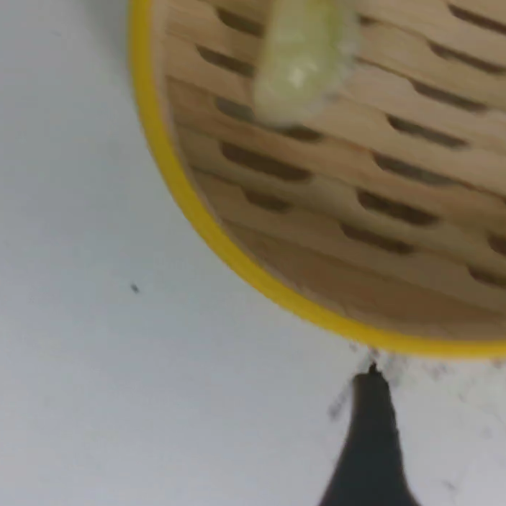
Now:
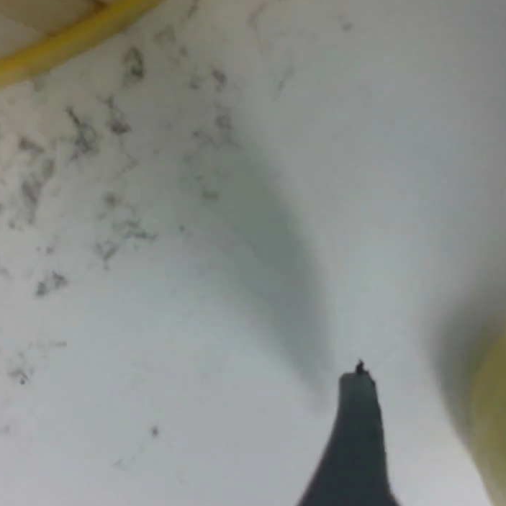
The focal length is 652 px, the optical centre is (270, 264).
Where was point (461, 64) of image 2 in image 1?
out of view
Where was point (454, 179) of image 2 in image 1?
out of view
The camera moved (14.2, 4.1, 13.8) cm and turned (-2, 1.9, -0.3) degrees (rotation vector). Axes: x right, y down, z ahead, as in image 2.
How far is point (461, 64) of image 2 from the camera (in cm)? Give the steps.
Same point in image 1: out of view, so can't triangulate
Depth: about 12.5 cm
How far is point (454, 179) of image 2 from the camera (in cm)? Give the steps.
Same point in image 1: out of view, so can't triangulate
Depth: about 12.8 cm
